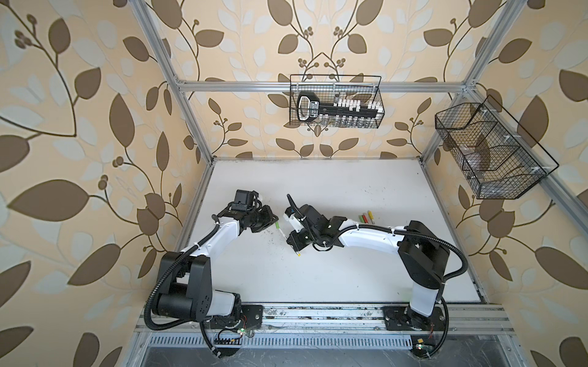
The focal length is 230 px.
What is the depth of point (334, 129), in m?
1.144
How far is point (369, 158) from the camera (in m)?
1.266
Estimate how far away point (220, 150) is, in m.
1.260
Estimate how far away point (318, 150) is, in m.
1.245
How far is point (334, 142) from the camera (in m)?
1.198
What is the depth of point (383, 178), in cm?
114.9
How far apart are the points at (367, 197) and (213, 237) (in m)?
0.771
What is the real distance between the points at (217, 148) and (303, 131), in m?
0.493
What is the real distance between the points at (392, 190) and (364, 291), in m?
0.498
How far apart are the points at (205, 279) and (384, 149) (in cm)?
107.5
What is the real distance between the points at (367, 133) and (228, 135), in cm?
71.7
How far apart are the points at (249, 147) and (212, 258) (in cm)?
82.0
